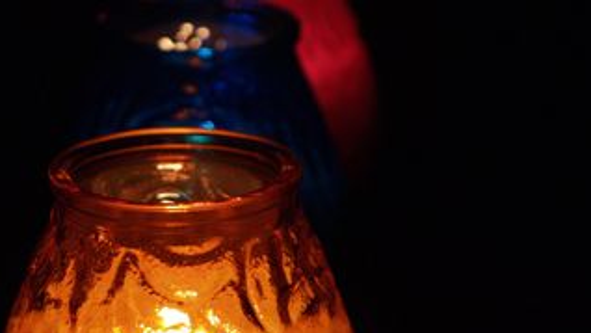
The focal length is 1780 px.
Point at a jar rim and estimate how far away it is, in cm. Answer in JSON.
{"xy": [175, 144], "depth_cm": 44.8}
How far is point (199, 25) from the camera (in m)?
0.570
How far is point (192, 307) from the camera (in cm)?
41.1
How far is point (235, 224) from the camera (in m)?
0.409
